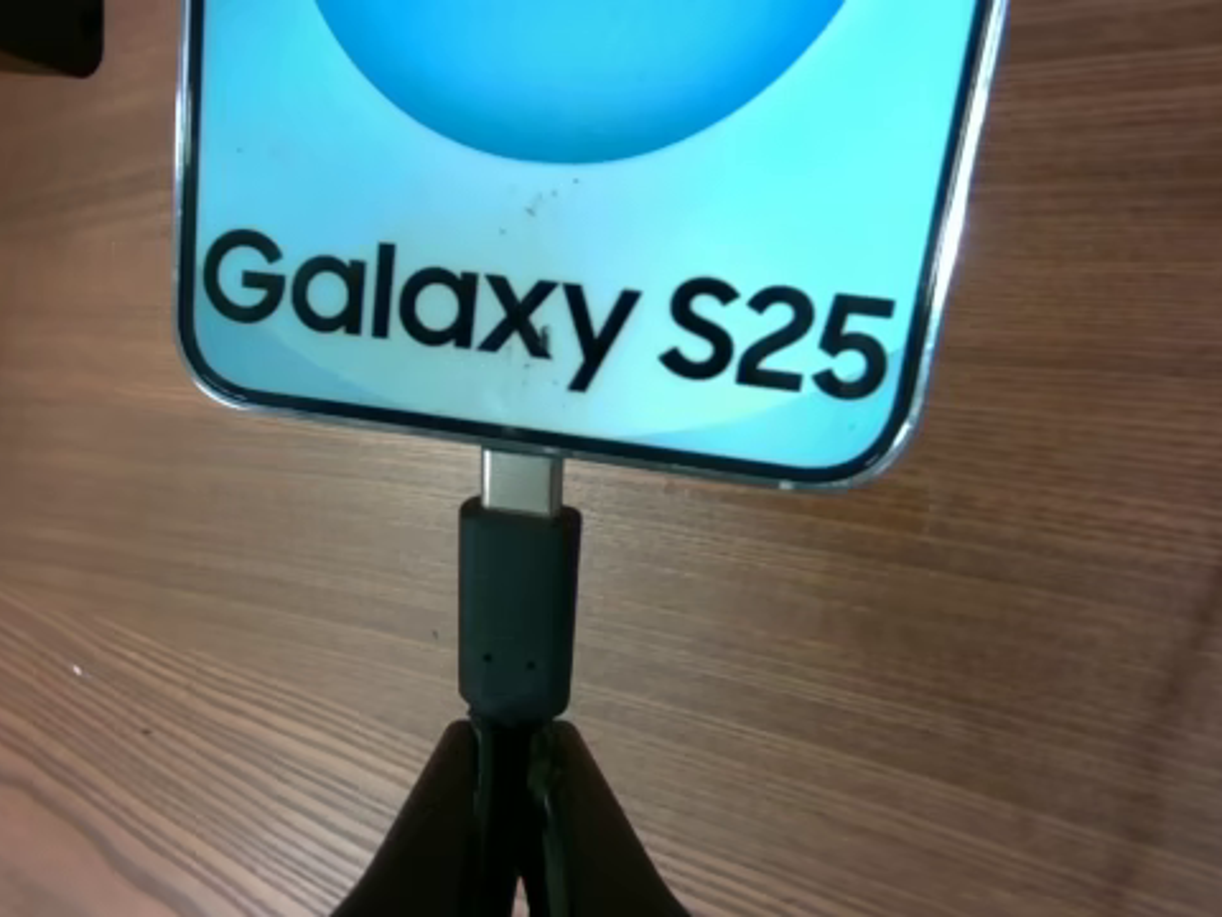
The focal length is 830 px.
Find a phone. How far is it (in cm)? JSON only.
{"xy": [568, 220], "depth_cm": 7.4}
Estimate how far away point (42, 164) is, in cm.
54.9
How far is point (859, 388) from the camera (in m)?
0.071
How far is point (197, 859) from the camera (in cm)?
39.9
